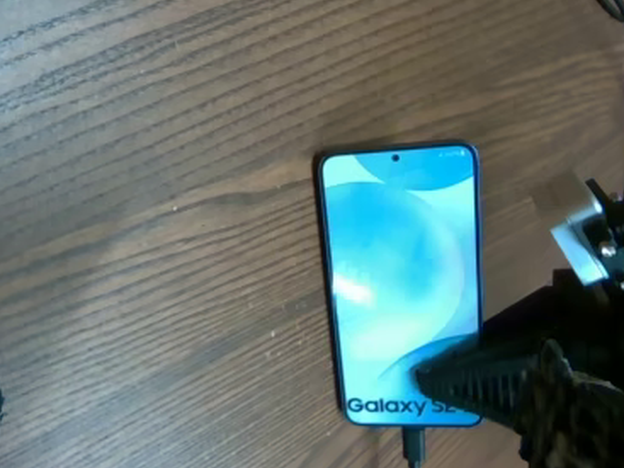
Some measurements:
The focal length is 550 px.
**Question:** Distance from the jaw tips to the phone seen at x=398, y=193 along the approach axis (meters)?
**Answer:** Approx. 0.174 m

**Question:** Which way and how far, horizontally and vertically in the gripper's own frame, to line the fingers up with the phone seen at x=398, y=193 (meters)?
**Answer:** 0.064 m right, 0.052 m down

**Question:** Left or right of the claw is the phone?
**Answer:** Right

